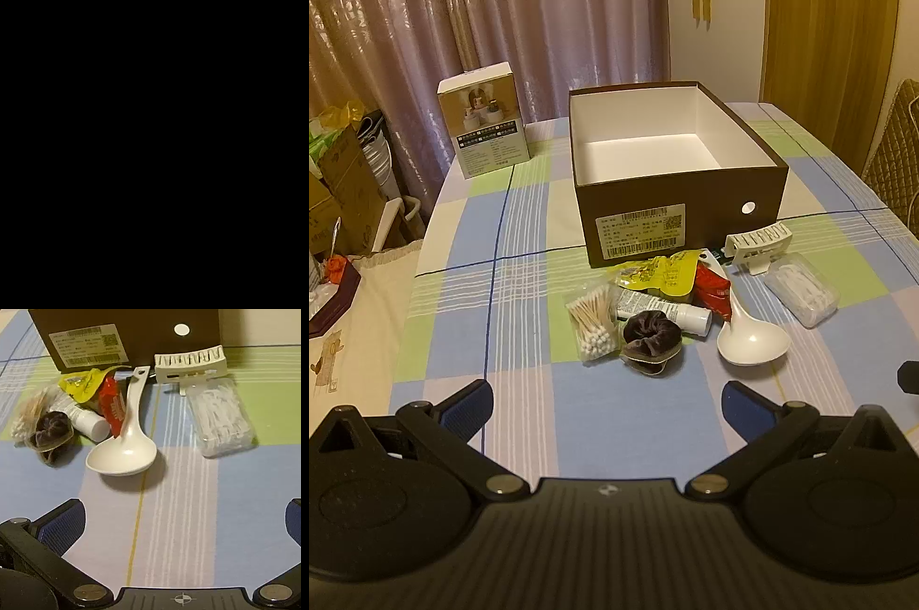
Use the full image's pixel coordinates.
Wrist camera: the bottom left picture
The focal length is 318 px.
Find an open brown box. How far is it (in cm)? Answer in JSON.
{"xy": [140, 330], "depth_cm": 36.7}
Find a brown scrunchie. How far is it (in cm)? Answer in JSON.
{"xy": [52, 432], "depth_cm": 31.6}
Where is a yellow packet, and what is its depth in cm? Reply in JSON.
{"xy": [82, 383], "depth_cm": 37.6}
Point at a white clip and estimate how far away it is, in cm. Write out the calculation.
Position in the image: (190, 365)
Edges: (156, 377), (226, 366)
Size in the image = sqrt((226 - 156)^2 + (377 - 366)^2) = 71 px
True size: about 8.3 cm
Depth = focal length * true size / size in the image = 318 * 8.3 / 71 = 37.2 cm
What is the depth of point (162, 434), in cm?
35.0
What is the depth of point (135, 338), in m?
0.377
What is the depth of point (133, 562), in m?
0.263
